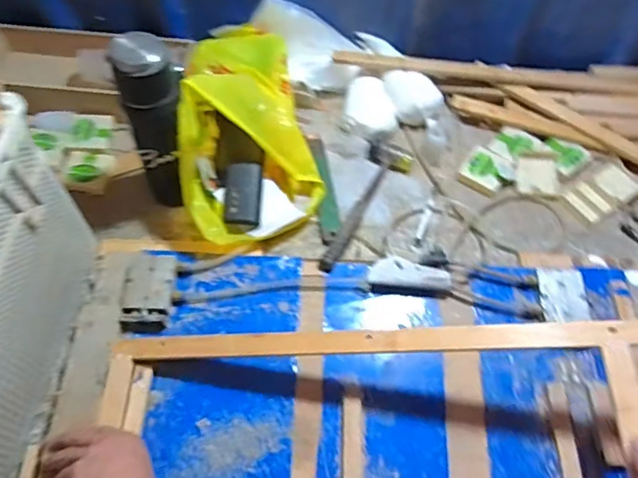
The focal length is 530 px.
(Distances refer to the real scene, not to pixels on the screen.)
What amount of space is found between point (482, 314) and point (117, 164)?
653mm

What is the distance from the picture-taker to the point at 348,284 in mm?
783

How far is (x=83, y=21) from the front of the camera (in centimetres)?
100.5

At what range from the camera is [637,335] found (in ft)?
1.94

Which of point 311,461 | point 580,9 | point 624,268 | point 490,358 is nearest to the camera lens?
point 311,461

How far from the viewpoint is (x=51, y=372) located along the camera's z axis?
2.403 feet

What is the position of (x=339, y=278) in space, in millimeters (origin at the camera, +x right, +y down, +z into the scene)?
(30, 58, 786)

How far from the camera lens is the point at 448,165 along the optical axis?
0.94 metres

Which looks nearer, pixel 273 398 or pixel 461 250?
pixel 273 398

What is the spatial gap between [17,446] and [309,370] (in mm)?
382

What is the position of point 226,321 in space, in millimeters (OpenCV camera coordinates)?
(-132, 117, 756)

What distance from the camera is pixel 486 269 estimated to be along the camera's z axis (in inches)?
31.52

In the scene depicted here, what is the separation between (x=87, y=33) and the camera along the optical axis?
3.361 ft

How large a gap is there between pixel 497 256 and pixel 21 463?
72.4 cm

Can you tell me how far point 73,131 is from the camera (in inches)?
36.26

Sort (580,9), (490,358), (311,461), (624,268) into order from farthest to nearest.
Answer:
(580,9), (624,268), (490,358), (311,461)

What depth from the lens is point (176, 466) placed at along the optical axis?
66.4 centimetres

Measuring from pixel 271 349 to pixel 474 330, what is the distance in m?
0.26

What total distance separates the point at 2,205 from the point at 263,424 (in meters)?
0.40

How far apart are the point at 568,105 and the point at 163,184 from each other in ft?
2.39

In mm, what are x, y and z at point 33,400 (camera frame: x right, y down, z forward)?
(-376, 213, 700)

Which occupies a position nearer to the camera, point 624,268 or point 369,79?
point 624,268

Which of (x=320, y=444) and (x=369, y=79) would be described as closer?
(x=320, y=444)
